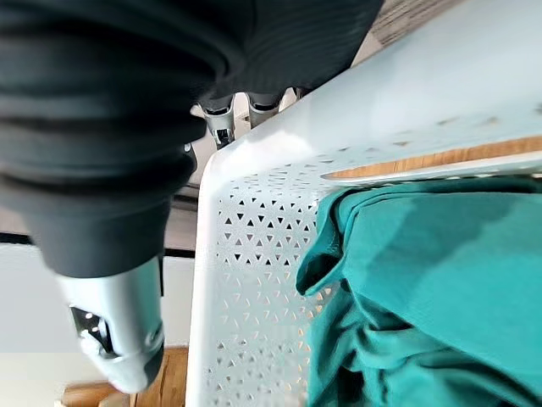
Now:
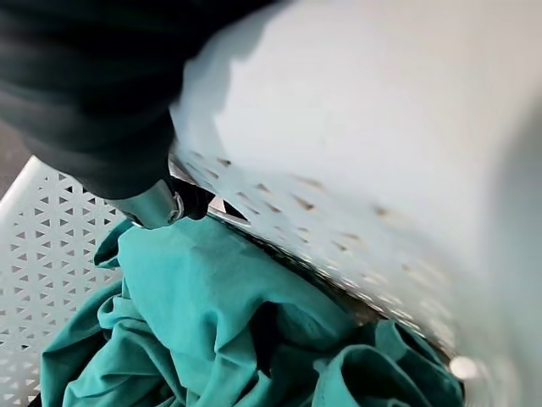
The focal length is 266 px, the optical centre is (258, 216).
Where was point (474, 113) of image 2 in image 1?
out of view
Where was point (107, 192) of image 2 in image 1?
on the gripper
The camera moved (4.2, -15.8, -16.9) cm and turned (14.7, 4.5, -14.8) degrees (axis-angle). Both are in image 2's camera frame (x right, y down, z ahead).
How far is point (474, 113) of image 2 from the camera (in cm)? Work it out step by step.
Same point in image 1: out of view, so can't triangulate
Depth by eye ≈ 4.0 cm
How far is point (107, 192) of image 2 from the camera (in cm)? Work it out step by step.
Same point in image 1: it moves with the camera, so can't triangulate
Depth by eye ≈ 9.3 cm
